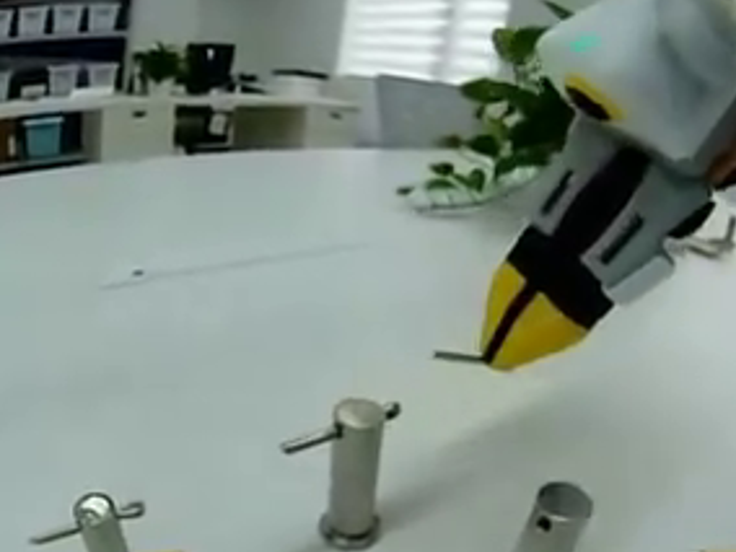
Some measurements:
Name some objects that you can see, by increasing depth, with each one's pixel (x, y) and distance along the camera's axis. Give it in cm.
silver metal cylinder: [351, 519]; 21.3 cm
green potted plant: [524, 123]; 79.9 cm
white storage bin: [32, 19]; 310.1 cm
white storage bin: [66, 19]; 330.2 cm
white storage bin: [102, 16]; 352.4 cm

